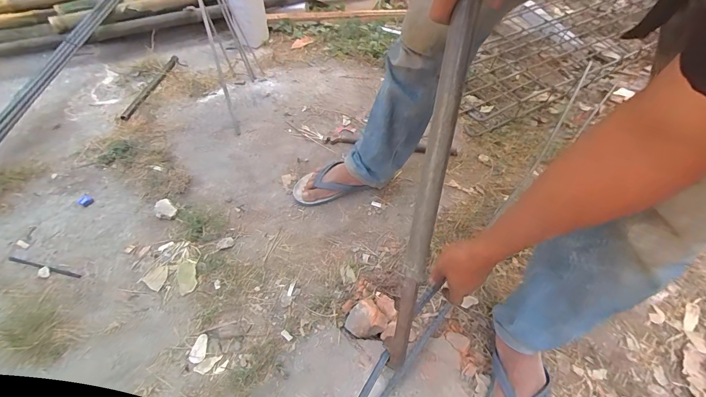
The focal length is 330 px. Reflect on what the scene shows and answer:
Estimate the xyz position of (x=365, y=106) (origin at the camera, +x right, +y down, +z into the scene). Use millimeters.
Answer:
(41, -310, 1127)

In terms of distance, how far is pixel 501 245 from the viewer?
421mm

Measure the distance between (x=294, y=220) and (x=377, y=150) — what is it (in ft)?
0.882

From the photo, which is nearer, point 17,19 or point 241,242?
point 241,242

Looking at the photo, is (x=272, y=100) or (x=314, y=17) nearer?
(x=272, y=100)

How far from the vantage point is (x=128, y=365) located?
0.607m

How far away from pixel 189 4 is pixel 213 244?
1.125m

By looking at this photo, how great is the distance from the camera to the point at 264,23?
135.6 centimetres

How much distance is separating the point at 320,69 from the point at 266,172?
56.7 centimetres

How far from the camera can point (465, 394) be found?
23.54 inches

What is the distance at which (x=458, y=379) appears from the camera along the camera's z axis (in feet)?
2.015

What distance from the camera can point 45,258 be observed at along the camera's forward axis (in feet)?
2.425

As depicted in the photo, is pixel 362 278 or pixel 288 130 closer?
pixel 362 278

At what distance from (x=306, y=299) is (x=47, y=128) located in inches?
38.13

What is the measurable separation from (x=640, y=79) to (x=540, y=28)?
457 mm

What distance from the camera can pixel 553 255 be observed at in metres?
0.490

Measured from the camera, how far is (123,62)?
1251mm

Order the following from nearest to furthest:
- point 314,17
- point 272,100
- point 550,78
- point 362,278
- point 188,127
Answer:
point 362,278 → point 188,127 → point 272,100 → point 550,78 → point 314,17

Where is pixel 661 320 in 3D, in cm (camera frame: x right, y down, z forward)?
(65.4, 25.9, 72.0)

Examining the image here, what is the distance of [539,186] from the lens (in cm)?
36.5

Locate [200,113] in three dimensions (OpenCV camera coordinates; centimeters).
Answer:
(-50.0, -27.8, 108.4)

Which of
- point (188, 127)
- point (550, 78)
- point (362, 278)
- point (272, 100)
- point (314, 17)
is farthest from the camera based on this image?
point (314, 17)

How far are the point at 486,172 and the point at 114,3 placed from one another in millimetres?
1431
